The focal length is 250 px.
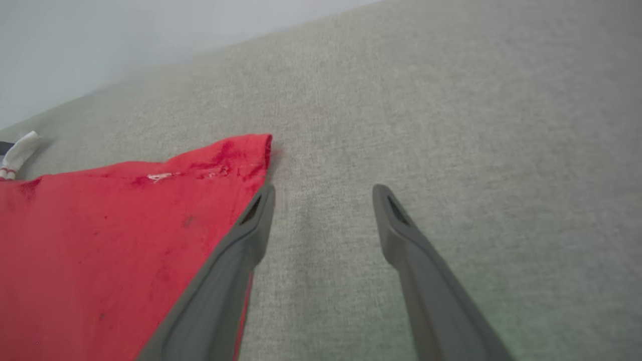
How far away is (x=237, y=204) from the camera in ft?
0.448

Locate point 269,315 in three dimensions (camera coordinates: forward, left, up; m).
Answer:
(0.110, 0.023, -0.062)

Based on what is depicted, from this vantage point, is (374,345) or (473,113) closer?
(374,345)

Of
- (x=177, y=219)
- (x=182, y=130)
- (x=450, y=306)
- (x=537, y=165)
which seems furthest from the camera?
(x=182, y=130)

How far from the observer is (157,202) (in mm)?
155

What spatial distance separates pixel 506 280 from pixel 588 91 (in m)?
0.124

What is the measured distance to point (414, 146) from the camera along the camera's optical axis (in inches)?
5.39

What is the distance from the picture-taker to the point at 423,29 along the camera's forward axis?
0.646 feet

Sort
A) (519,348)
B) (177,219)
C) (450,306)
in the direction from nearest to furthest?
(450,306), (519,348), (177,219)

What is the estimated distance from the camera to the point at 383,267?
109mm

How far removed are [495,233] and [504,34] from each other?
154 millimetres

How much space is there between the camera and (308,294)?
11.0 centimetres

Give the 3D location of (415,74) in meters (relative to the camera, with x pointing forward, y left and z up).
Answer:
(0.168, -0.066, 0.071)

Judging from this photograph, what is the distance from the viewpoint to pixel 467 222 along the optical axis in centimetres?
11.0

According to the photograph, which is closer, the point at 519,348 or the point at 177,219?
the point at 519,348

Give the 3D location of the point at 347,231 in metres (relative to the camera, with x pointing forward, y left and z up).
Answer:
(0.121, -0.014, -0.026)

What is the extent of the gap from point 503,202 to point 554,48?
127 millimetres

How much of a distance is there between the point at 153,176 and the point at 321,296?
0.464ft

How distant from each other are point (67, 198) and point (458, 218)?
0.270m

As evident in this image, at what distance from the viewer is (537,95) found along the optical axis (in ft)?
0.449

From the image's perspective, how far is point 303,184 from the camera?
0.462ft

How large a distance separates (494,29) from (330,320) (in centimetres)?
22.3
